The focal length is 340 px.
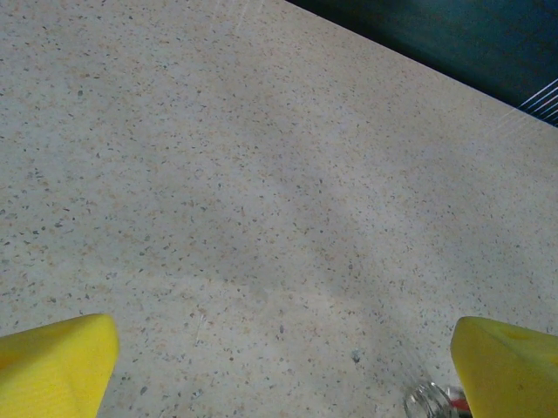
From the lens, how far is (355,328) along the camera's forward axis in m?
0.267

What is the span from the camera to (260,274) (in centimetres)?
25.4

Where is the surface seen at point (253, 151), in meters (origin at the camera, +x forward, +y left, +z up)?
(0.303, 0.023, 0.050)

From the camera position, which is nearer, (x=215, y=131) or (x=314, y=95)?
(x=215, y=131)

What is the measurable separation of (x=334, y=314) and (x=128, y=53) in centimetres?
28.2

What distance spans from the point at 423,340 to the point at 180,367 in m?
0.202

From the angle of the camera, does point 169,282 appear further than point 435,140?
No

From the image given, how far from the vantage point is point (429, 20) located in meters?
0.482

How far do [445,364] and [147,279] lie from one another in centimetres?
25.3

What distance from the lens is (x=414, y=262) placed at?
0.325 metres

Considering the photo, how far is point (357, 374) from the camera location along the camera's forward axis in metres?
0.251

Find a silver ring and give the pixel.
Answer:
[427,401]

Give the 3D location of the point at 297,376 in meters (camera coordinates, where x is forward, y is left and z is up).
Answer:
(0.232, -0.013, -0.116)

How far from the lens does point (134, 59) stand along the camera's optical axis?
0.294 metres

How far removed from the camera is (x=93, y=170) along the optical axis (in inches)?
9.33

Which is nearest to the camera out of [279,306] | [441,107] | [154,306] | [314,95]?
[154,306]

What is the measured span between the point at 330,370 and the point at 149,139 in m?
0.222

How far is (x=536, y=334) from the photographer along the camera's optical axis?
78 mm
